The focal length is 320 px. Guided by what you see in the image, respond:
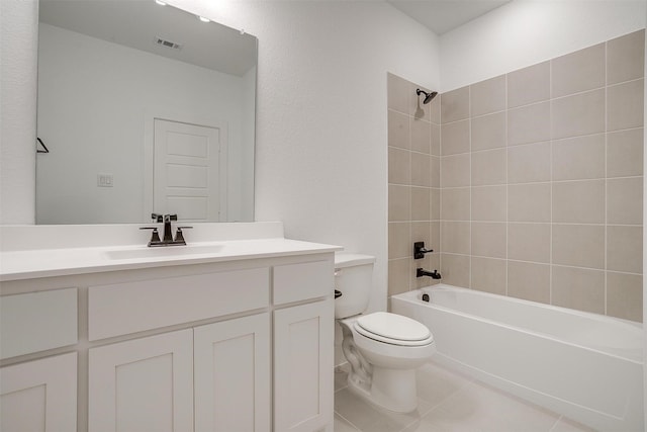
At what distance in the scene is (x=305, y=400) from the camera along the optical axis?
1.27m

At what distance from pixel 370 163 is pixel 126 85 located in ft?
4.90

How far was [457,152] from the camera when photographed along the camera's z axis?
2.64 m

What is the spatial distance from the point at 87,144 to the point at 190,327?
0.90 meters

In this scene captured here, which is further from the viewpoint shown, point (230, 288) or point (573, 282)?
point (573, 282)

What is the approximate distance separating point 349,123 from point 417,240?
1.09m

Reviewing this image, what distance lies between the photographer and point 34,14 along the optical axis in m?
1.21

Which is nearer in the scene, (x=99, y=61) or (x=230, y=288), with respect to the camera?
(x=230, y=288)

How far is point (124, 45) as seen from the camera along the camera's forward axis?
4.53 ft

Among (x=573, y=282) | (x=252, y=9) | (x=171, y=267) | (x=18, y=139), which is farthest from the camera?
(x=573, y=282)

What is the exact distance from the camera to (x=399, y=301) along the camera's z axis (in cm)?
234

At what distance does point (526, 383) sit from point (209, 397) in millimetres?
1686

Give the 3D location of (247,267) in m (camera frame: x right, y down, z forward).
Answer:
(-0.27, 0.18, 1.12)

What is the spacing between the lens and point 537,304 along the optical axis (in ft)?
7.14

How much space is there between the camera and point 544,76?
2170 mm

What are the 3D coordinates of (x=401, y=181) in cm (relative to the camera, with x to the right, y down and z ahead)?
(61, -27, 244)

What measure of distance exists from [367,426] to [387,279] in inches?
40.6

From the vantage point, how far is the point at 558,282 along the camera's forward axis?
6.89ft

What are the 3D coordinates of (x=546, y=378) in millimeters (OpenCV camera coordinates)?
(1181, 863, 1670)

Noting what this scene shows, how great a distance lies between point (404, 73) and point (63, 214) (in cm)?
236

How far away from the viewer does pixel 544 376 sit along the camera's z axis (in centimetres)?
168

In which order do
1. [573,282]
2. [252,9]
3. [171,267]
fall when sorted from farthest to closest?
1. [573,282]
2. [252,9]
3. [171,267]

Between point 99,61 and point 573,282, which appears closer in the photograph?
point 99,61
